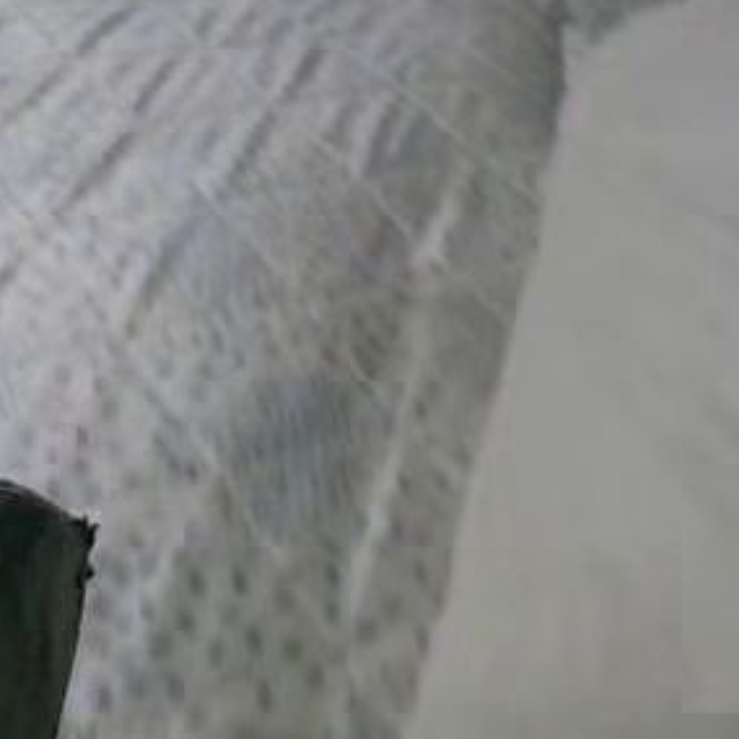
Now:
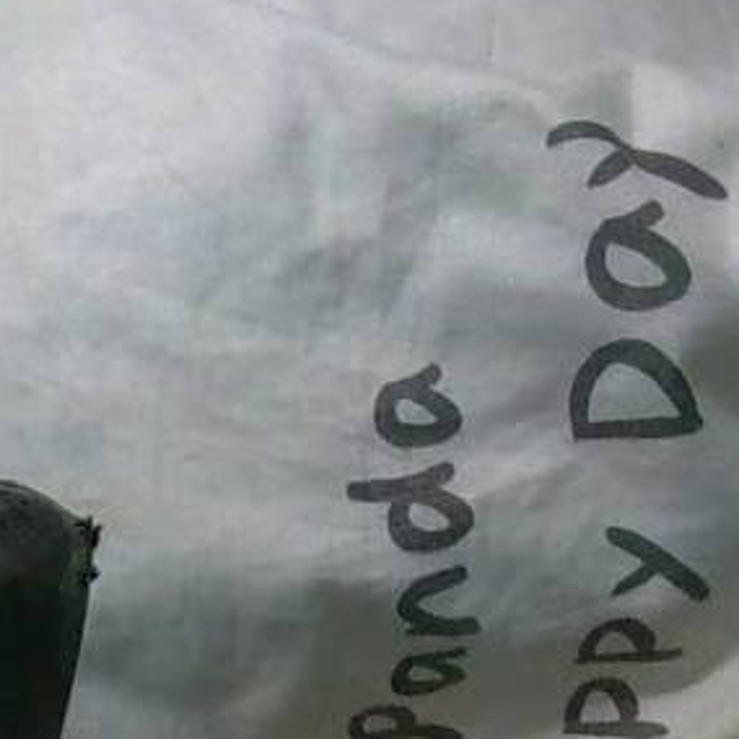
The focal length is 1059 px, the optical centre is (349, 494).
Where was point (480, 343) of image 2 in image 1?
out of view
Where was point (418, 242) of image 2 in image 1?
out of view
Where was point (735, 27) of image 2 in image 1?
out of view
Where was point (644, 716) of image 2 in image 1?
out of view
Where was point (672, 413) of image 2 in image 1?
out of view
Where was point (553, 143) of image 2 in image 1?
out of view
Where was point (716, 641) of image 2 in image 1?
out of view
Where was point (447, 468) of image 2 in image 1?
out of view
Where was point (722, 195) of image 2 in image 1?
out of view
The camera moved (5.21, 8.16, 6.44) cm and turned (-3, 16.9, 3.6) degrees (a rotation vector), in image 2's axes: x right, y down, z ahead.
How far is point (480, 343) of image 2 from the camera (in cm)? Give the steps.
In image 1: out of view, so can't triangulate
Depth by eye ~ 18.1 cm
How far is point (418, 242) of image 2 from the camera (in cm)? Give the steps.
In image 1: out of view, so can't triangulate
Depth by eye ~ 18.2 cm
